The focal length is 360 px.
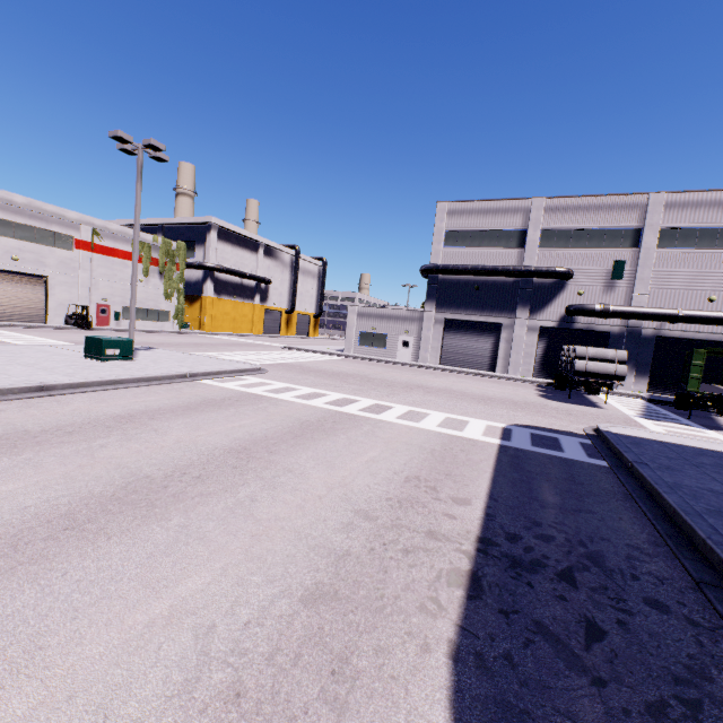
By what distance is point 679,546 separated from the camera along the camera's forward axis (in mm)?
5480

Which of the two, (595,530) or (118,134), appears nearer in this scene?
(595,530)

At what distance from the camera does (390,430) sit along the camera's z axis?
34.4ft

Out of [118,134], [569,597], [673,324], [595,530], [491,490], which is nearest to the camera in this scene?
[569,597]

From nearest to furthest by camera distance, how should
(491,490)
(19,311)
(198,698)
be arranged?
(198,698) < (491,490) < (19,311)

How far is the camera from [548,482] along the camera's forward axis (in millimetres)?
7707

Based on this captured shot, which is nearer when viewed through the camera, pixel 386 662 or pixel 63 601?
pixel 386 662

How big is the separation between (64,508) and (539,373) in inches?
1273

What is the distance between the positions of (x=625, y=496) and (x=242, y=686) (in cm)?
783

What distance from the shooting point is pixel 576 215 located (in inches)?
1146

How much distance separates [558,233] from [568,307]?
6.29 metres

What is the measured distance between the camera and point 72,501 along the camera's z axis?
511cm

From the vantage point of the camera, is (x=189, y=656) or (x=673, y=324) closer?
(x=189, y=656)

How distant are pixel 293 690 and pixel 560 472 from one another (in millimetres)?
7653

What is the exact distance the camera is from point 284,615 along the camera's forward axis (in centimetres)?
351

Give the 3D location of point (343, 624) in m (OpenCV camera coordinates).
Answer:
(-0.17, 2.52, 3.47)

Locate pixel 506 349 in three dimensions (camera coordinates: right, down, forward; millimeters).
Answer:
(12687, -1037, 31594)

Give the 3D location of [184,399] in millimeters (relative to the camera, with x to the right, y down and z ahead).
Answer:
(-5708, 1222, 11672)

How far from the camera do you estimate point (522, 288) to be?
3073cm

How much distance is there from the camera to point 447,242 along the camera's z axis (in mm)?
33375

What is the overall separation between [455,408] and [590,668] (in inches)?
467

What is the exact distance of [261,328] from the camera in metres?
62.6

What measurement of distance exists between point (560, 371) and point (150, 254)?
148 ft
